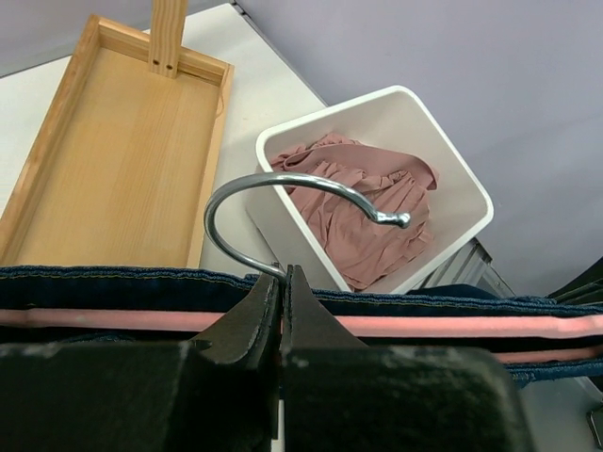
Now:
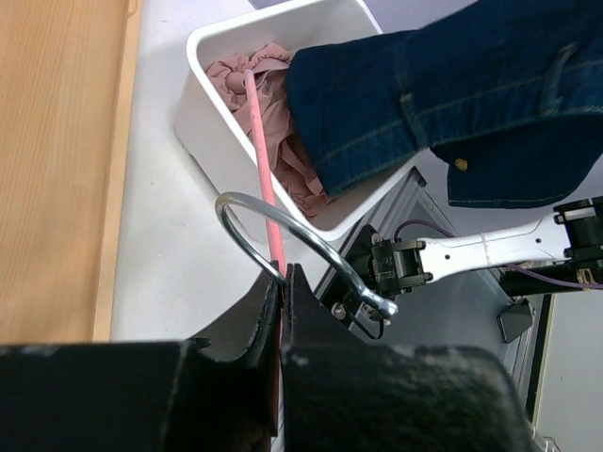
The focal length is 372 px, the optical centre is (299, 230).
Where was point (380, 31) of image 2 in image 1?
[433, 119]
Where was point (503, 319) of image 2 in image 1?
[594, 418]
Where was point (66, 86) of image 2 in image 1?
[165, 171]
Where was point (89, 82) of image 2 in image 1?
[182, 168]
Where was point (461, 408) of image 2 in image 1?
on the gripper
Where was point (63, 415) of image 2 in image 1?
on the gripper
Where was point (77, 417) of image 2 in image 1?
on the gripper
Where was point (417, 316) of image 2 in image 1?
hidden
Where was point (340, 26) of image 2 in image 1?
[396, 116]
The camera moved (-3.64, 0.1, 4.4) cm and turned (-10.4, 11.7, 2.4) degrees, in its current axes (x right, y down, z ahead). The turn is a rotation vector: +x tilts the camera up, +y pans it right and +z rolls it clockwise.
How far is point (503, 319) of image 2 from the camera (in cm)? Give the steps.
In image 1: (594, 418)
Lens distortion: small
Without the rotation = (594, 418) rotated by (10.4, -11.7, -2.4) degrees = (478, 314)
Disparity in x = 478 - 503 = -25 px
Pixels from centre = 478 - 299 = 179 px
Depth = (focal length * move right - pixels from centre * move ahead) / disparity = (372 * (-3.64) - 179 * 4.4) / (-25) = (-1354.08 - 787.6) / (-25) = -2141.68 / (-25) = 85.7 cm
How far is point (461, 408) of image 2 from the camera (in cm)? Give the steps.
In image 1: it moves with the camera, so can't triangulate
Depth: about 3.0 cm
